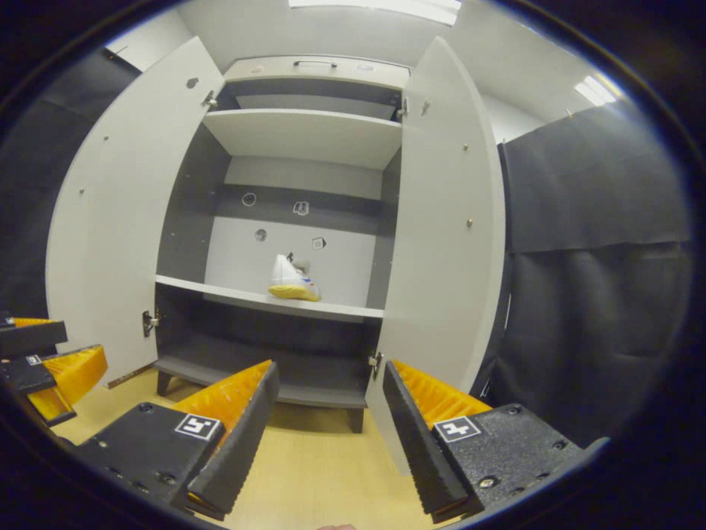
The camera is separated from point (210,382) by 0.334 m.
Of the two, point (429,210) and point (321,389), the one nearest the camera is point (429,210).
Point (358,167) has a depth from the camera of 0.692 m.
The real-world distance between point (210,382) and point (160,244) is approximately 0.326 m.
In the depth comparison of point (310,267) and point (160,244), the closer one is point (160,244).
